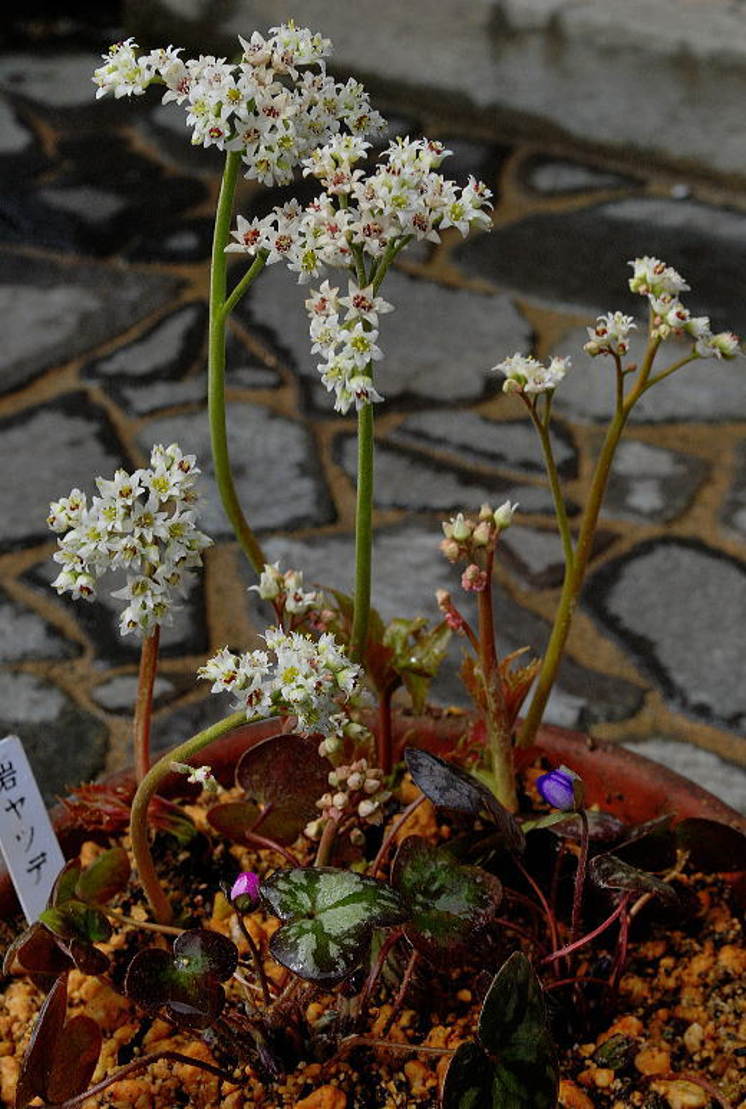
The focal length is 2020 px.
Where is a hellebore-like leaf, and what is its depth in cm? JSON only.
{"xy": [327, 918], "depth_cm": 45.6}
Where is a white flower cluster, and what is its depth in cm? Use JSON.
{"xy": [251, 98], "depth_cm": 45.7}
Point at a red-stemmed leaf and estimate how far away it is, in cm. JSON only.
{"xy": [461, 794], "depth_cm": 48.1}
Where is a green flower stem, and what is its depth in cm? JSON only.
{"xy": [220, 363], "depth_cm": 50.3}
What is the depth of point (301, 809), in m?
0.514
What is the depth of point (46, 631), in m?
0.835
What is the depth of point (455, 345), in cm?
103.5
